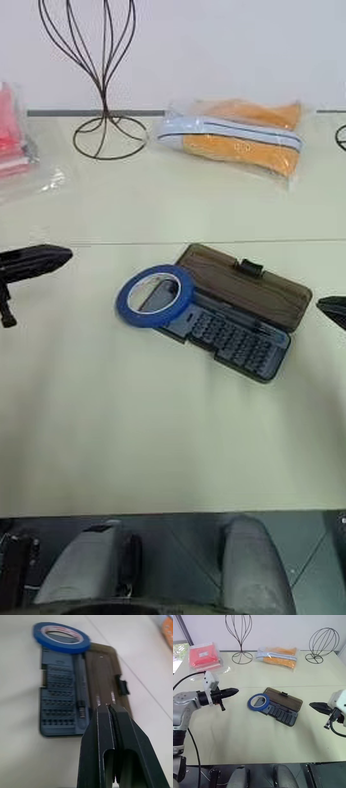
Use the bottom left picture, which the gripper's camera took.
Prompt: Depth estimate for the bit tray seen at <61, 701>, please.
Response: Maybe 22.7 centimetres.

Prompt: How far is the surface at <71, 714> from where the picture was taken?
Response: I'd estimate 22.4 centimetres.

Prompt: Compared with the surface at <113, 778>, is the surface at <58, 709> farther from the camera?
Response: Yes

Prompt: Estimate the distance between the camera and the surface at <74, 706>.
Response: It's 23.0 centimetres away.

Prompt: Looking at this photo, what's the depth of the surface at <108, 715>?
Response: It's 7.4 centimetres away.

Prompt: The surface at <110, 729> — depth?
Response: That's 6.5 centimetres.

Prompt: What is the direct line distance between the bit tray seen at <61, 701> and the surface at <108, 715>?
Response: Around 16.2 centimetres, point to point.

